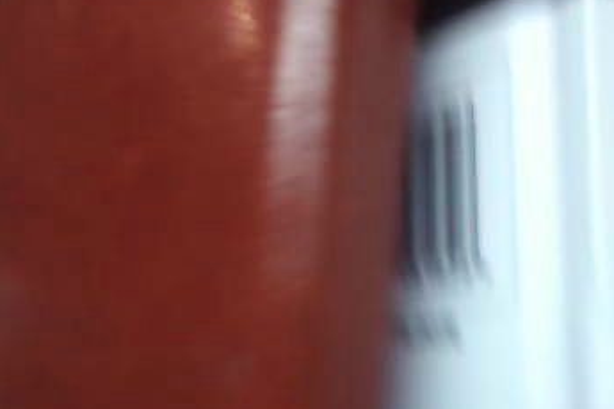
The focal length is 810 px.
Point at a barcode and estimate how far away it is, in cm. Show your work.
Location: (440, 171)
Edge pixels: (444, 105), (444, 281)
Size in the image = 281 - 105 = 176 px
Actual size ~ 2.3 cm
Depth = focal length * actual size / size in the image = 810 * 2.3 / 176 = 10.6 cm
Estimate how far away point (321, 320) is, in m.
0.088
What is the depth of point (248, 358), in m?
0.095
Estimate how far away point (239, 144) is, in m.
0.101
